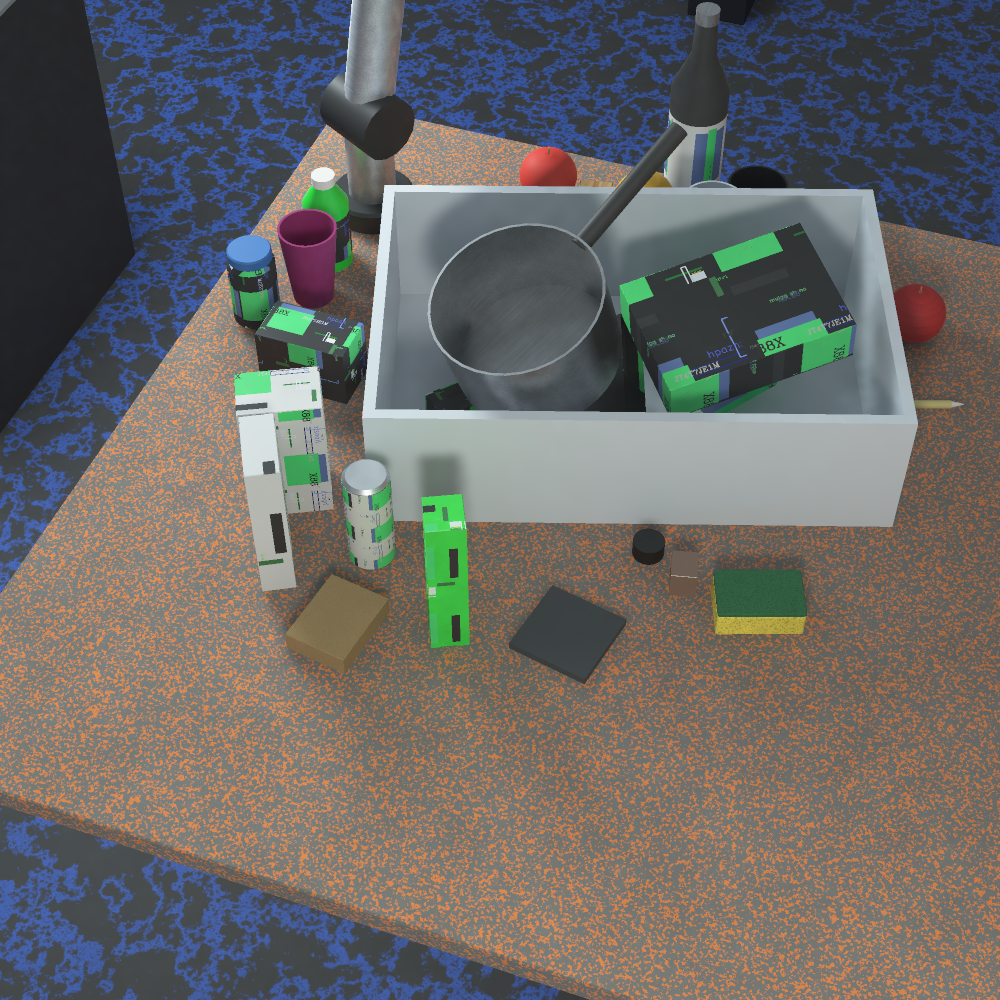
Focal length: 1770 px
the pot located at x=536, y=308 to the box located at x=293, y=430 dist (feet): 1.1
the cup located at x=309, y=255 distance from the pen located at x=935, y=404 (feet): 2.6
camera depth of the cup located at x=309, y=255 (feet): 7.2
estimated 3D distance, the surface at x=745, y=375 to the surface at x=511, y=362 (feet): 0.9
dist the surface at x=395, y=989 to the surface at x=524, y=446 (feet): 3.4
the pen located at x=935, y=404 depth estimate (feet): 7.1
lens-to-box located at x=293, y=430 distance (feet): 6.4
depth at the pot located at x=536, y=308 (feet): 6.7
